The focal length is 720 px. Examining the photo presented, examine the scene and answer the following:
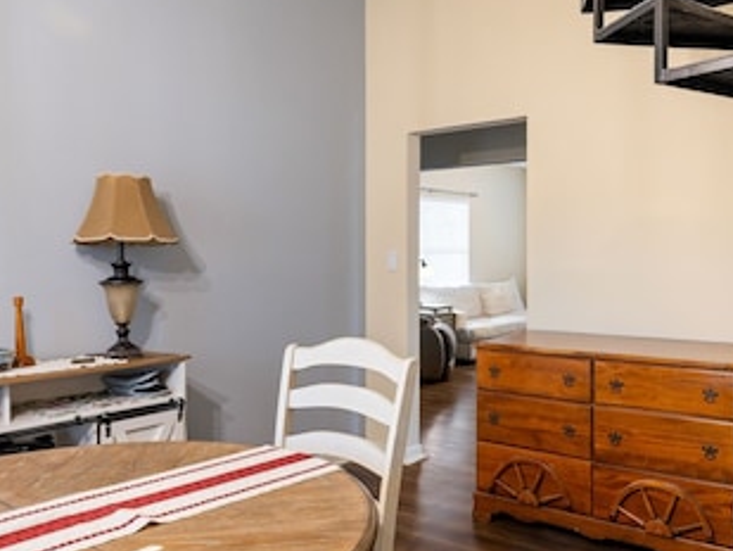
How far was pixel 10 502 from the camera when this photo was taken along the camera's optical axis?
5.16 feet

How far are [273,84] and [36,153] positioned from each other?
1232 millimetres

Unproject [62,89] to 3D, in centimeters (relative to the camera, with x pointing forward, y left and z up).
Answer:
(317, 123, 78)

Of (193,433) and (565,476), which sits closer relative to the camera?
(565,476)

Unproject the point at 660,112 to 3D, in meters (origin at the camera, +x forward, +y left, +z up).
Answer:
(3.02, -1.32, 0.73)

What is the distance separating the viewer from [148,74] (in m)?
3.41

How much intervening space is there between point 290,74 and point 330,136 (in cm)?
41

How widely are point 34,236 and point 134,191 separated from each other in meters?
0.42

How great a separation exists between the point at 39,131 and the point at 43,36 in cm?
39

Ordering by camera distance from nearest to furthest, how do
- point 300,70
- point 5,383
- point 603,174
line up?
point 5,383 → point 603,174 → point 300,70

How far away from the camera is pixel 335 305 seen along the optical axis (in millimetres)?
4214

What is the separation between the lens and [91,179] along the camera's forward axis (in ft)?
10.7

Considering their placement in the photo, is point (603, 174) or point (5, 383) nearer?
point (5, 383)

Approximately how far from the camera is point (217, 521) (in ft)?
4.61

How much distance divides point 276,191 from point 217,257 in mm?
498

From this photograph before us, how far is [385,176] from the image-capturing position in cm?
425

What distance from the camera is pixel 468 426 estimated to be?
4.82 meters

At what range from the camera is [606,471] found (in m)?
2.75

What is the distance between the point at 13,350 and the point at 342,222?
1.82m

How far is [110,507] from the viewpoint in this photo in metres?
1.51

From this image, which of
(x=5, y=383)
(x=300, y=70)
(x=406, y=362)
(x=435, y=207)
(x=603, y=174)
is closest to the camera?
(x=406, y=362)

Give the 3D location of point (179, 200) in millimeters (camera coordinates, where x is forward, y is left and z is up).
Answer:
(3530, 855, 359)

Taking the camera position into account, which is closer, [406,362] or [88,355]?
[406,362]
